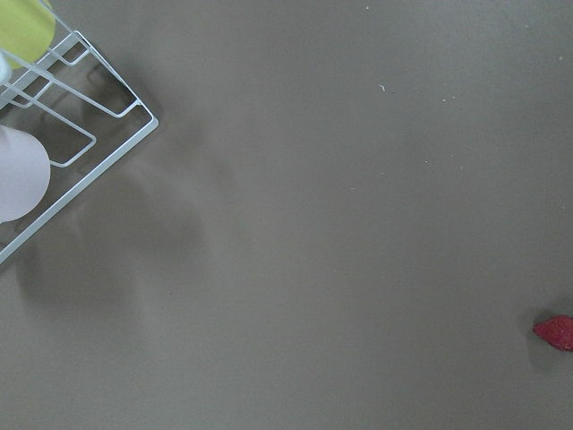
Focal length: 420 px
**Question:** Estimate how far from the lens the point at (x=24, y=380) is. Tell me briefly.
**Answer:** The point at (x=24, y=380) sits about 400 mm away.

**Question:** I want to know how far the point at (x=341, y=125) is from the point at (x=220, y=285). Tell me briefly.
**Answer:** About 195 mm, straight-line.

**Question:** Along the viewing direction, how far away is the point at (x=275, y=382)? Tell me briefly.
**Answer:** It's roughly 383 mm from the lens.

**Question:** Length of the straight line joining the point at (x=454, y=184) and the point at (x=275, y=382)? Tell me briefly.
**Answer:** approx 249 mm

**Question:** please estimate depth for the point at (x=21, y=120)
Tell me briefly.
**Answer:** 435 mm from the camera.

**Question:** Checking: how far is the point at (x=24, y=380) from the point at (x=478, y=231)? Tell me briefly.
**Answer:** I'd say 455 mm.

